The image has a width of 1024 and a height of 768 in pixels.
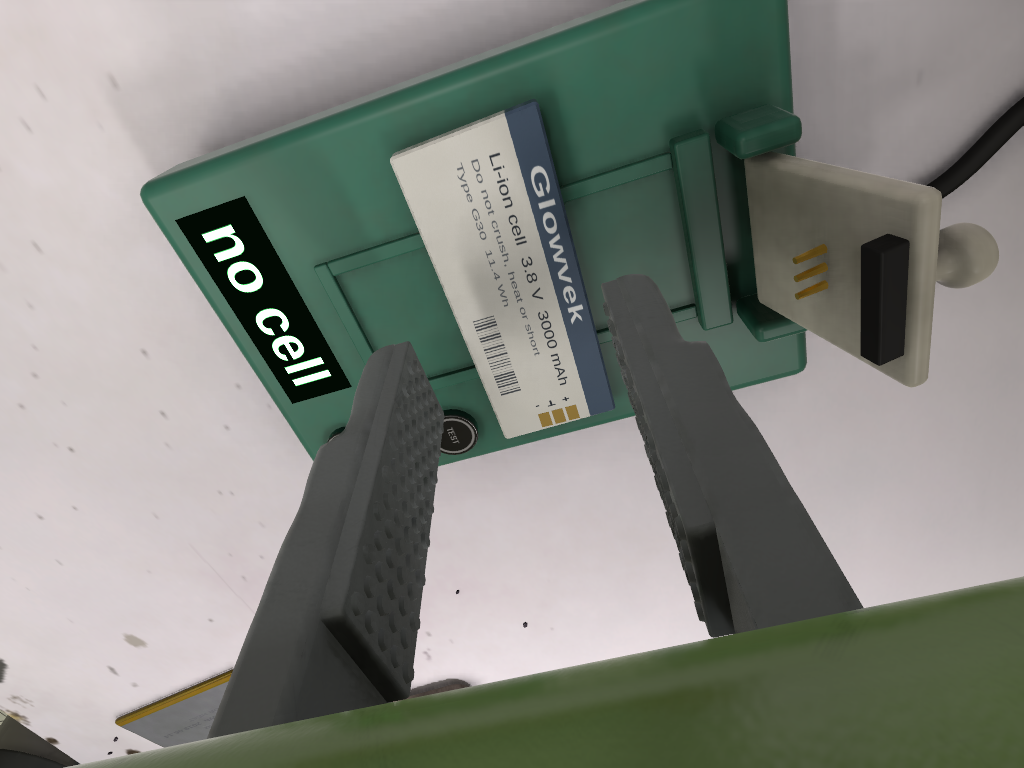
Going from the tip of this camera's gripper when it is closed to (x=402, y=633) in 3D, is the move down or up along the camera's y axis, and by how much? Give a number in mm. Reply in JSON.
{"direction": "down", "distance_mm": 50}

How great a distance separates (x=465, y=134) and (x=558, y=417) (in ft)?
0.275

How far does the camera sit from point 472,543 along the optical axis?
0.264 m

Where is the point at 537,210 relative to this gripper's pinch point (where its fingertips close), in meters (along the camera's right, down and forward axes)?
(0.005, -0.029, 0.001)

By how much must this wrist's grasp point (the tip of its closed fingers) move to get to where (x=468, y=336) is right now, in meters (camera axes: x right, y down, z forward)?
(-0.013, 0.000, 0.020)

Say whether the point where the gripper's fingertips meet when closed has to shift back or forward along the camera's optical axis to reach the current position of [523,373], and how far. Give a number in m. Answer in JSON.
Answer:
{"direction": "forward", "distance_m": 0.027}

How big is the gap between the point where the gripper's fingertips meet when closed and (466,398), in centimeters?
4.6

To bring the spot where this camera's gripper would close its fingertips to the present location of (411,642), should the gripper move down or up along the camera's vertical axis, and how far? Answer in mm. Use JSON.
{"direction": "down", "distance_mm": 52}

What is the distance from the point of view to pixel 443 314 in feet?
0.554

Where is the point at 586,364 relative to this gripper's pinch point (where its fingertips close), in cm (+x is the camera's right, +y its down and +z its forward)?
(2.0, 0.8, 2.5)

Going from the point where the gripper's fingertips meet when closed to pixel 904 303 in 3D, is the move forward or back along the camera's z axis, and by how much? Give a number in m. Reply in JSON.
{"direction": "back", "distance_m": 0.037}

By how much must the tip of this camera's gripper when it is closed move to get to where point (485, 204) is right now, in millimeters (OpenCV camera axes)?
(-7, -30, 0)

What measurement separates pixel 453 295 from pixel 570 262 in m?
0.032

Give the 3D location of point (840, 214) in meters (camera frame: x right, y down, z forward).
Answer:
(0.063, -0.032, 0.115)

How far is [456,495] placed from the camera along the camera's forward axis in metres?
0.248

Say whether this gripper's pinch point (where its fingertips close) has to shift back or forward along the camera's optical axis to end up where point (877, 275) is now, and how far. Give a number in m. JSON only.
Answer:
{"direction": "back", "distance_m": 0.041}

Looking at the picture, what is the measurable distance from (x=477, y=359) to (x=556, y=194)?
50mm

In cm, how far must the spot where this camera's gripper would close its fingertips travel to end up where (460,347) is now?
3.3

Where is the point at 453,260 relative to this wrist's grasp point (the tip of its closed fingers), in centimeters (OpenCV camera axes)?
(-1.6, -1.8, 0.8)

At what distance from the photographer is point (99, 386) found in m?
0.216
